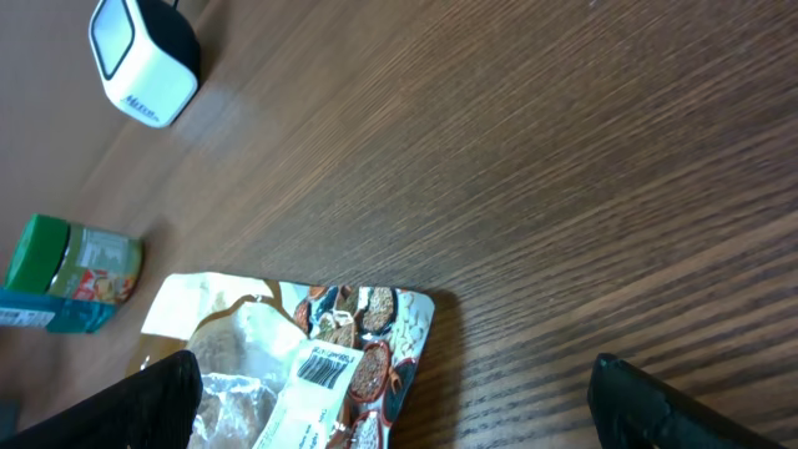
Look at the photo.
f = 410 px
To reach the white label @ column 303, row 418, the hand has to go left.
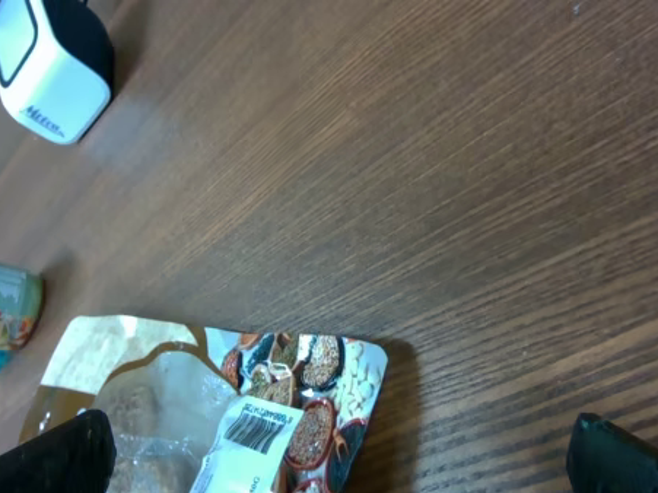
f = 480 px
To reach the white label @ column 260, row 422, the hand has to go left.
